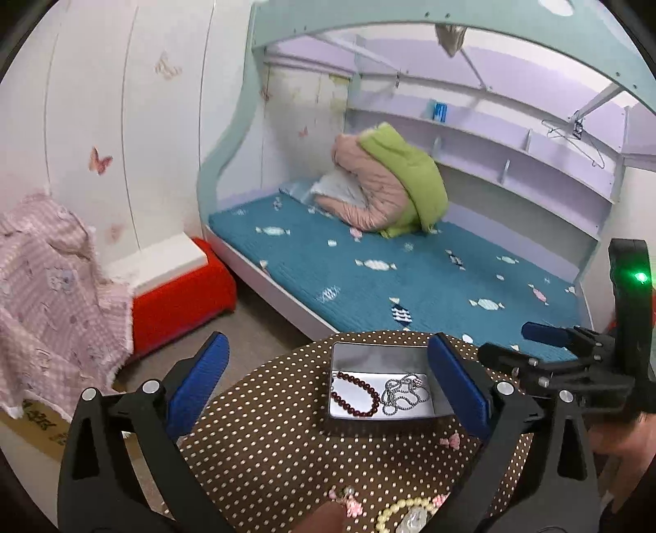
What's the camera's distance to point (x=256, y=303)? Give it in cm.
135.6

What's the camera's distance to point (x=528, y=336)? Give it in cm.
18.9

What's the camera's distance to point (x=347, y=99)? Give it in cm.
159.5

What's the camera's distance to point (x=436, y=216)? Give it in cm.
125.9

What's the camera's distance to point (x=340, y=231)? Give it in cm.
125.0

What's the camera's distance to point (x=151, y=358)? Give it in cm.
93.3

